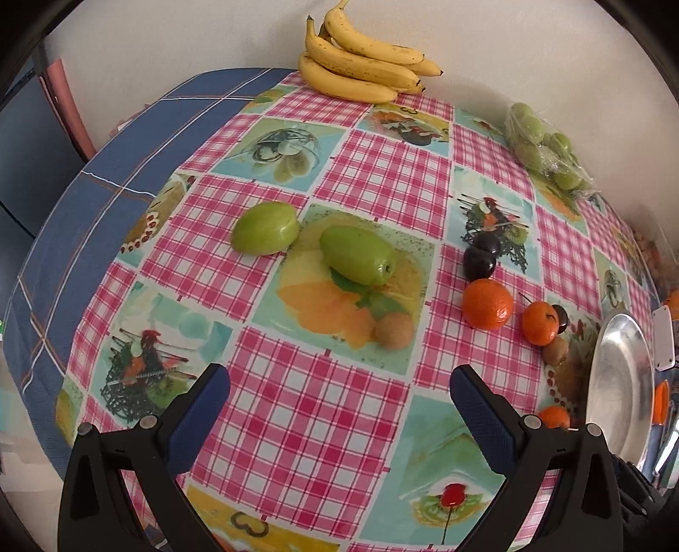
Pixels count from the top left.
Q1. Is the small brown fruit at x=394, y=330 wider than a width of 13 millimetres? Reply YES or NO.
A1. YES.

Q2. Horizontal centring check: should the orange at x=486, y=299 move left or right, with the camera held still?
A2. Left.

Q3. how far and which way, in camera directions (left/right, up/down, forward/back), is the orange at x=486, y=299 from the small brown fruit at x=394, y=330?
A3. Right by 67 millimetres / up by 19 millimetres / back by 2 millimetres.

